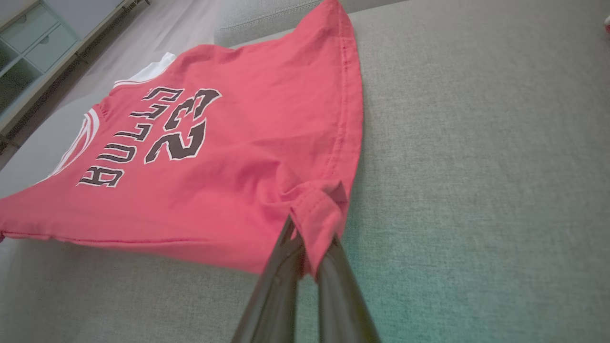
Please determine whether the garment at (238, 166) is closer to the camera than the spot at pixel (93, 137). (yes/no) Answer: Yes.
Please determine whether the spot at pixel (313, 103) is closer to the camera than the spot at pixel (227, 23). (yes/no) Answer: Yes.
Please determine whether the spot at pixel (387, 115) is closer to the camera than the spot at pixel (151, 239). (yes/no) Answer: No.
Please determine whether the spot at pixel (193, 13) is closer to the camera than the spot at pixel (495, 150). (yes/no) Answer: No.
